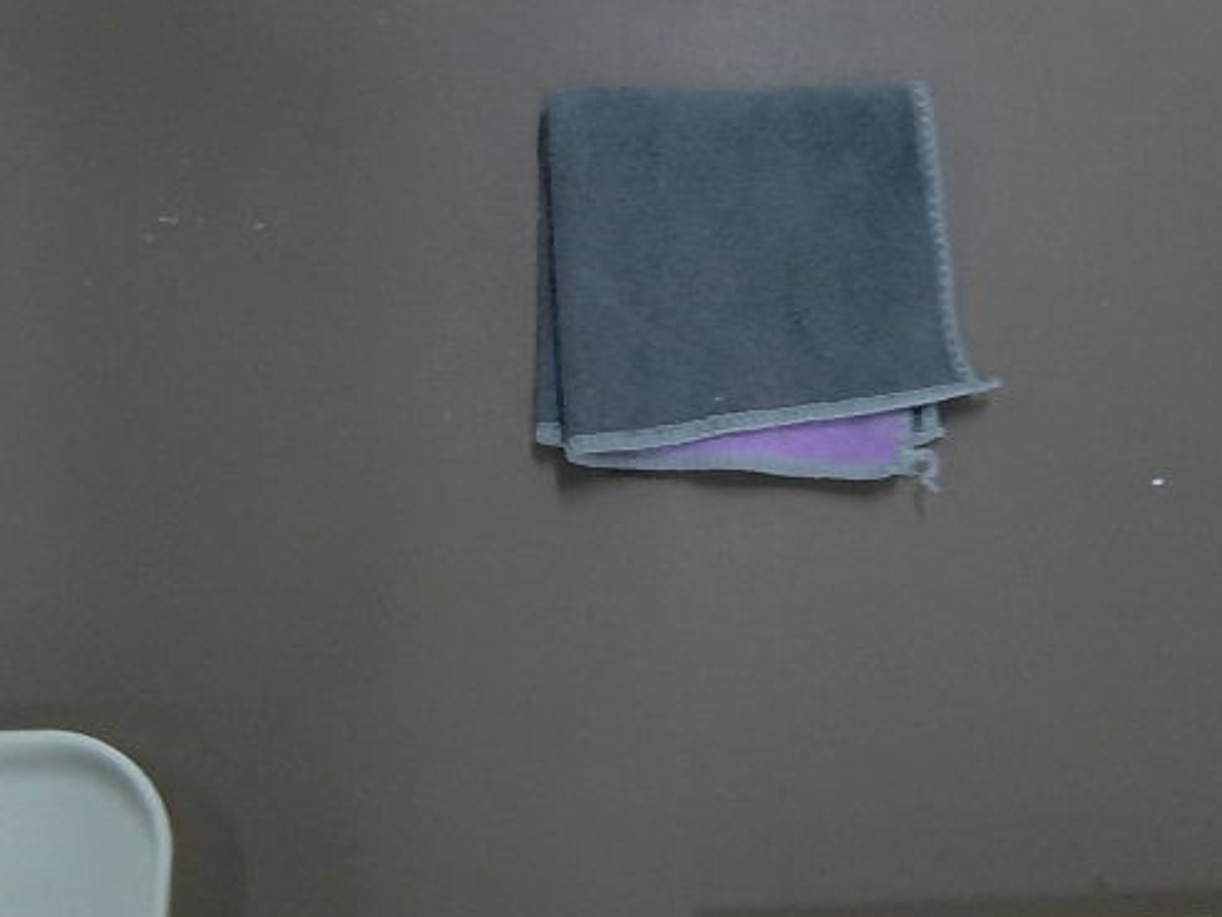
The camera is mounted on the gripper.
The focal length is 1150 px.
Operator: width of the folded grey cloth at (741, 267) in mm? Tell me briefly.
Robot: Something like 129 mm.
